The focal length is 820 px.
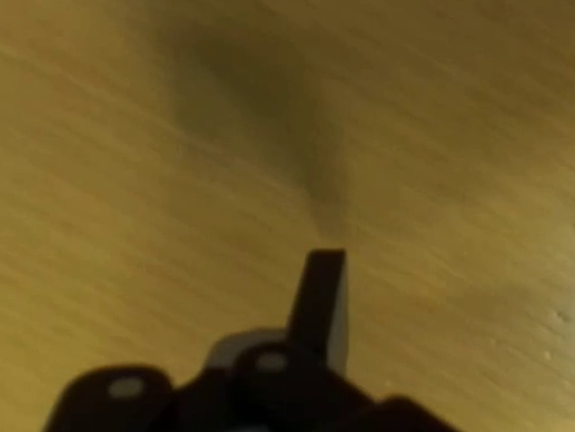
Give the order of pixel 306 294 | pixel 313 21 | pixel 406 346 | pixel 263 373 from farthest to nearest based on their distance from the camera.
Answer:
pixel 406 346, pixel 313 21, pixel 306 294, pixel 263 373

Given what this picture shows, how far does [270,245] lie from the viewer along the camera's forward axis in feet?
0.613

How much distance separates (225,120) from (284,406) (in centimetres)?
8.5

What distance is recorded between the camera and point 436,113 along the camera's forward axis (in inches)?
6.44

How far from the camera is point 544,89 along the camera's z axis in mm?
155

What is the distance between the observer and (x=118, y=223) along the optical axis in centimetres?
19.6

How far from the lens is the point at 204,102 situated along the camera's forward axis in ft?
0.583

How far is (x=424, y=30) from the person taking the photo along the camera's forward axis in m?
0.158

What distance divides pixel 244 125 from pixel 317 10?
30 millimetres

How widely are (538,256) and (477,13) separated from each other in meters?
0.053

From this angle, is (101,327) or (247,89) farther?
(101,327)

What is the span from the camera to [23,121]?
7.55 inches

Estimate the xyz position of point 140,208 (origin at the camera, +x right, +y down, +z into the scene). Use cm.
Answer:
(-3.2, -0.2, 19.3)

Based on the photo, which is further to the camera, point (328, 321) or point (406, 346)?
point (406, 346)

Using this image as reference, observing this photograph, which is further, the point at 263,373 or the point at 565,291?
the point at 565,291

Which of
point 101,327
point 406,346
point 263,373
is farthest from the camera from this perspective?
point 101,327

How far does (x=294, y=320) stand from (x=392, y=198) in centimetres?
5.2

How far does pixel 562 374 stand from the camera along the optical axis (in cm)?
17.9

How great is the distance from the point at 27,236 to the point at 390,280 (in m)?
0.087

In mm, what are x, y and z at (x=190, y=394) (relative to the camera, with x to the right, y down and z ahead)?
(-13, 25, 119)

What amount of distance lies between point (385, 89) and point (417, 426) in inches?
3.44

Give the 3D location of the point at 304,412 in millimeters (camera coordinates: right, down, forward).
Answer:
(2, 25, 105)

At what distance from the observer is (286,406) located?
10.7 cm
